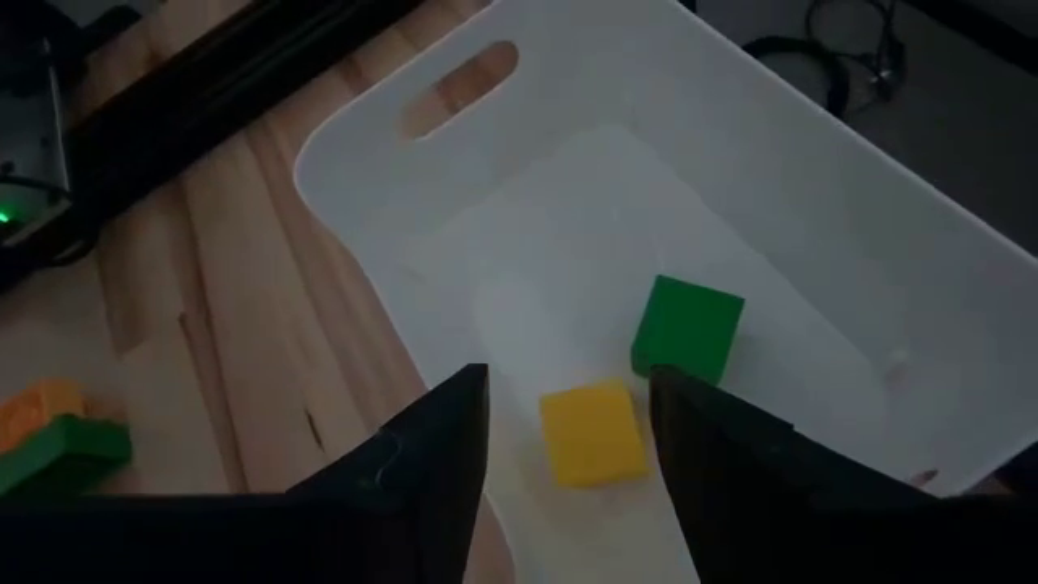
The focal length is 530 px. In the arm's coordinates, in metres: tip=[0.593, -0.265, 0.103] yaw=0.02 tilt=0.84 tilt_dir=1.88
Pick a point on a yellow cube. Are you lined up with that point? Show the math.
Yellow cube: at (591, 430)
Going straight down, the gripper lands at: (619, 439)
Gap right in the image ~ -0.009 m
Gap up in the image ~ 0.003 m
Image right, in the arm's axes = (cos(yaw), sin(yaw)) = (cos(0.02), sin(0.02)) = (1.000, 0.020)
Image up, in the arm's axes = (-sin(yaw), cos(yaw)) = (-0.020, 1.000)
Move = gap right * image right + gap up * image up = -0.009 * (1.000, 0.020) + 0.003 * (-0.020, 1.000) = (-0.009, 0.003) m
New position = tip + move = (0.593, -0.265) + (-0.009, 0.003) = (0.584, -0.262) m
Length of the move = sqrt((-0.009)**2 + 0.003**2) = 0.009 m
Lined up (within 0.02 m)? 0.009 < 0.02, so yes
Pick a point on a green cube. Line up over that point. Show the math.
Green cube: at (686, 330)
Going straight down, the gripper lands at: (619, 439)
Gap right in the image ~ 0.025 m
Gap up in the image ~ 0.035 m
Image right, in the arm's axes = (cos(yaw), sin(yaw)) = (cos(0.02), sin(0.02)) = (1.000, 0.020)
Image up, in the arm's axes = (-sin(yaw), cos(yaw)) = (-0.020, 1.000)
Move = gap right * image right + gap up * image up = 0.025 * (1.000, 0.020) + 0.035 * (-0.020, 1.000) = (0.024, 0.036) m
New position = tip + move = (0.593, -0.265) + (0.024, 0.036) = (0.617, -0.229) m
Length of the move = sqrt(0.024**2 + 0.036**2) = 0.043 m
Lined up before moving (within 0.02 m)? 0.043 >= 0.02, so no
